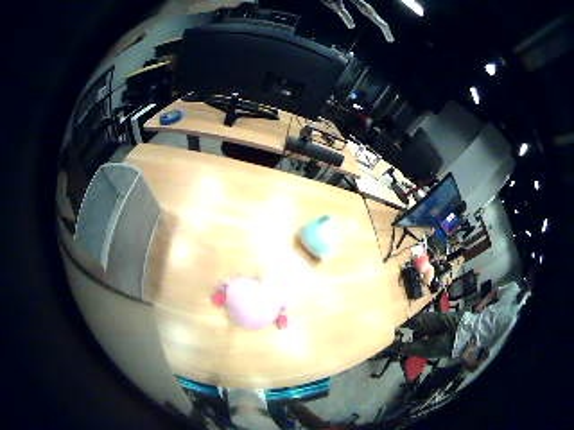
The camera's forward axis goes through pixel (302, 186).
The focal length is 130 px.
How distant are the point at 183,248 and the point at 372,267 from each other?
65.2 cm

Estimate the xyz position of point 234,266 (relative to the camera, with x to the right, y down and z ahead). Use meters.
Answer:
(-0.172, 0.178, 0.309)

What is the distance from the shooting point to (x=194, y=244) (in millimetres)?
294

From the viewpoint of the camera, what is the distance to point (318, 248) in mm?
359

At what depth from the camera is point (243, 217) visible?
39.9 centimetres

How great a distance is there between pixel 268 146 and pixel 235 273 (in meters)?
0.489

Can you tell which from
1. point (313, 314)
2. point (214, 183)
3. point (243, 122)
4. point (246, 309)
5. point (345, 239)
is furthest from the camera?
point (243, 122)

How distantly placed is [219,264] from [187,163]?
402 millimetres

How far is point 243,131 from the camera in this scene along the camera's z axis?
550 millimetres

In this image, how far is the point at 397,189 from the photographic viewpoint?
1.083 metres

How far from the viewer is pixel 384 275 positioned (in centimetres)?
46.8

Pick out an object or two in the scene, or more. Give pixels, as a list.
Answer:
- wooden table [269, 348]

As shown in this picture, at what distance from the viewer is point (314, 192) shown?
1.937 ft

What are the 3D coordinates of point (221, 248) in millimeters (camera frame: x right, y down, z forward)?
(-212, 135, 322)

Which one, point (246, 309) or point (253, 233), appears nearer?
point (246, 309)

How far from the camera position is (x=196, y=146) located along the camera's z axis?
2.782 feet

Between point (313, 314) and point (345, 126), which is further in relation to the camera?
point (345, 126)

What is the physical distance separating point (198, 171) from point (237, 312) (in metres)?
0.474
